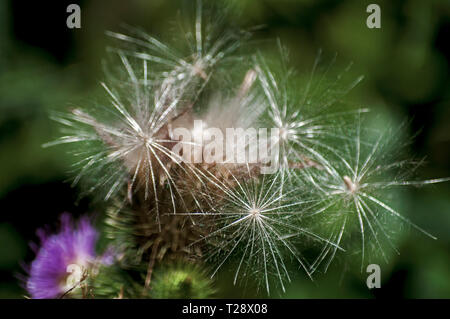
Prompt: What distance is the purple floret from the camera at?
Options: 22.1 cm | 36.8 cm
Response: 22.1 cm

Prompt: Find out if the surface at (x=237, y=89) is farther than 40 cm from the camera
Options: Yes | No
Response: No

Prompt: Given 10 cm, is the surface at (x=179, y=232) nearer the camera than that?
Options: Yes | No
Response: No

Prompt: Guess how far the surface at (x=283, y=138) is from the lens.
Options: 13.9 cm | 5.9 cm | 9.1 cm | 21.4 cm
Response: 21.4 cm

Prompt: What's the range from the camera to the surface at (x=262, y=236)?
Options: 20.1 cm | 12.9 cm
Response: 20.1 cm

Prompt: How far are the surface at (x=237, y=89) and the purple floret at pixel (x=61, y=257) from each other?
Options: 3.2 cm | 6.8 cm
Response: 6.8 cm

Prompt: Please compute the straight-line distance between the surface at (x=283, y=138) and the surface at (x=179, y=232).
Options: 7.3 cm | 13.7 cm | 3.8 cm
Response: 3.8 cm

